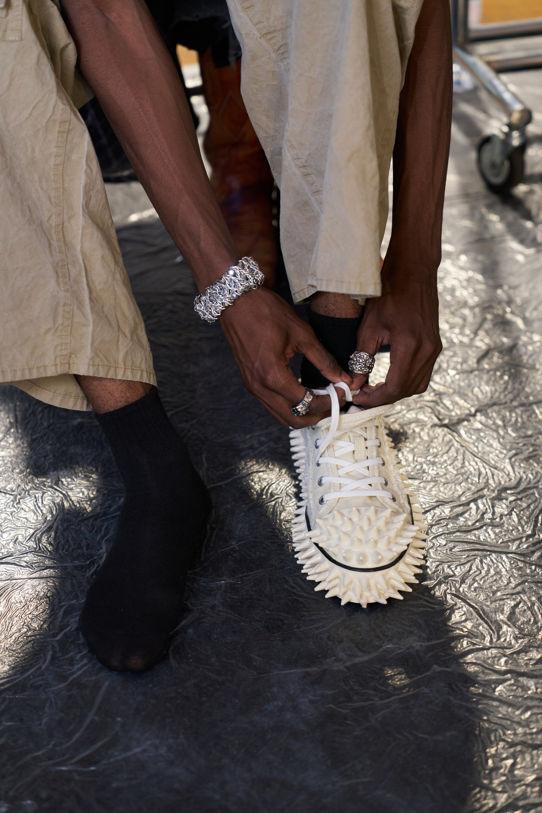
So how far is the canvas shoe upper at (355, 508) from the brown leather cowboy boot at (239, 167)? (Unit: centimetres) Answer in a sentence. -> The distance separating the canvas shoe upper at (355, 508) and the brown leather cowboy boot at (239, 167) is roughly 62.5 cm.
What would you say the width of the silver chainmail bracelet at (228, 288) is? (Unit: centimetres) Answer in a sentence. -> A grasp on the silver chainmail bracelet at (228, 288) requires a jaw opening of about 2.4 cm.
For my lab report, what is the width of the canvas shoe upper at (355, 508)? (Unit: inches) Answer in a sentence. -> Width-wise, the canvas shoe upper at (355, 508) comes in at 4.3 in.
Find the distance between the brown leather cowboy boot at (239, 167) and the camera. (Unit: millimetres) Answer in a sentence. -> In camera coordinates, the brown leather cowboy boot at (239, 167) has a depth of 1248 mm.
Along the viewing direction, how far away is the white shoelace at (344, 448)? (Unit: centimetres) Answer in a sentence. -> In this image, the depth of the white shoelace at (344, 448) is roughly 83.9 cm.
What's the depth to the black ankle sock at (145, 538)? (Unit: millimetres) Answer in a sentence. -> Along the camera's viewing axis, the black ankle sock at (145, 538) is 815 mm out.
